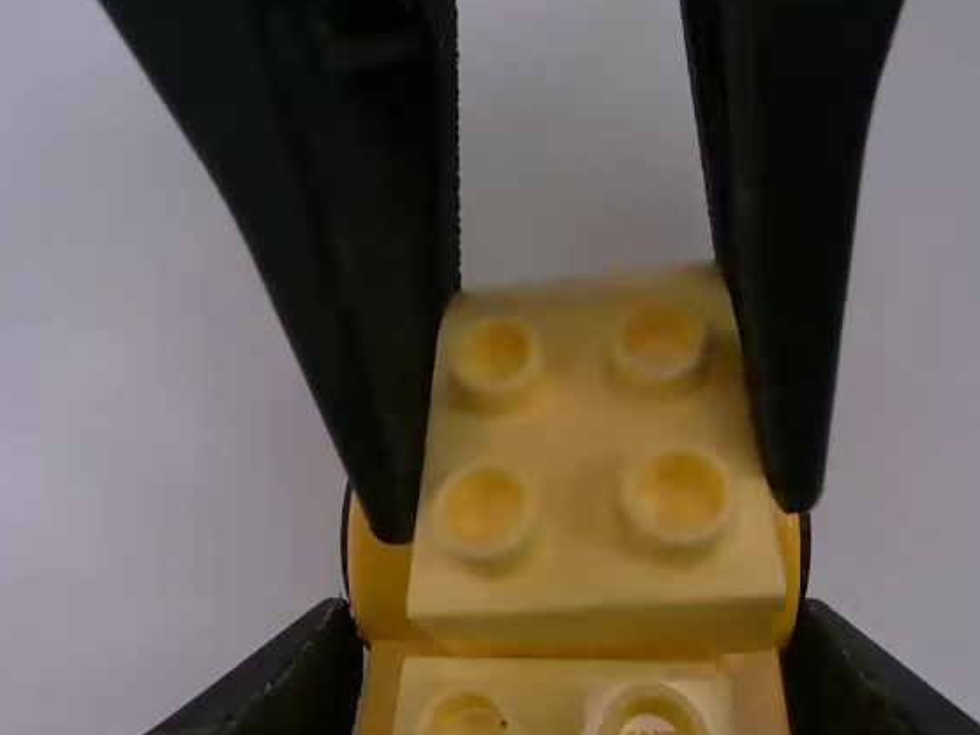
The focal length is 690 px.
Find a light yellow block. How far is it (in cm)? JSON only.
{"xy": [600, 508], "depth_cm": 6.4}
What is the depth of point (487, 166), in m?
0.171
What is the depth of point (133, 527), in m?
0.120
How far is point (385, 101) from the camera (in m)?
0.072
